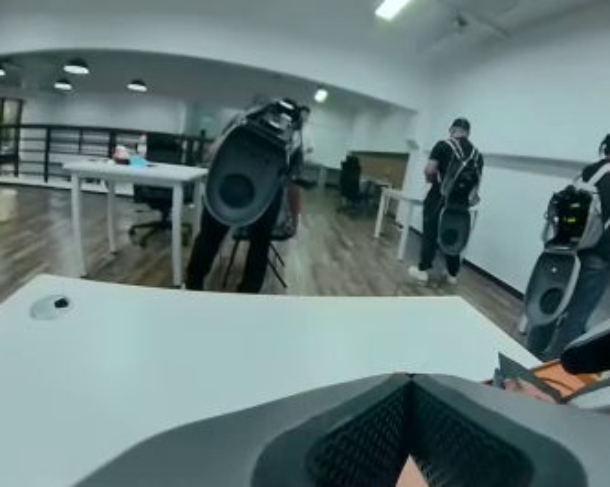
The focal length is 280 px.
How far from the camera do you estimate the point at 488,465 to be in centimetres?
5.0

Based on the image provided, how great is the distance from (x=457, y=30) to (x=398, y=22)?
93.7 centimetres

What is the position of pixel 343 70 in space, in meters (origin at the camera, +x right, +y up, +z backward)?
(0.439, 2.681, -3.908)

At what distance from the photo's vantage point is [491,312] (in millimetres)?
1982

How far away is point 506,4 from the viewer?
1884 mm

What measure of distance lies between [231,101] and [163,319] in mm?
5224

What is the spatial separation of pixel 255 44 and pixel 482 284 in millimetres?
4507

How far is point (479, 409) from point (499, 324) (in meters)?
2.346

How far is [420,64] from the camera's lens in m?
3.835

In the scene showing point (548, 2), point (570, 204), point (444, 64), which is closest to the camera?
point (570, 204)

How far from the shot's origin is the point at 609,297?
4.056 ft

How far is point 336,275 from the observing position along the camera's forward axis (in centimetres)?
249.1

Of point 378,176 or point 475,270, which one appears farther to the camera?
point 378,176

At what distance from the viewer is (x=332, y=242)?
3.405 meters

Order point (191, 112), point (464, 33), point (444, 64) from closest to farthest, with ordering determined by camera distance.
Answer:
point (464, 33) → point (444, 64) → point (191, 112)

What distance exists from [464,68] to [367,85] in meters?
1.538

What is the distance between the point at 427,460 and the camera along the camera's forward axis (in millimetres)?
81

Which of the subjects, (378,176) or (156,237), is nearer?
(156,237)

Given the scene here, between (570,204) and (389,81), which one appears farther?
(389,81)

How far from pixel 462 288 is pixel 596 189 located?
5.636 ft

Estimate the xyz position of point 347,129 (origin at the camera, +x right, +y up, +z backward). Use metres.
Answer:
(0.735, 2.270, -5.256)

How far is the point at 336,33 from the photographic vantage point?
3655 mm

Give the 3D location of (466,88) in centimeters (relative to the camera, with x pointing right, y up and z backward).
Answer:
(209.9, 223.6, -309.8)
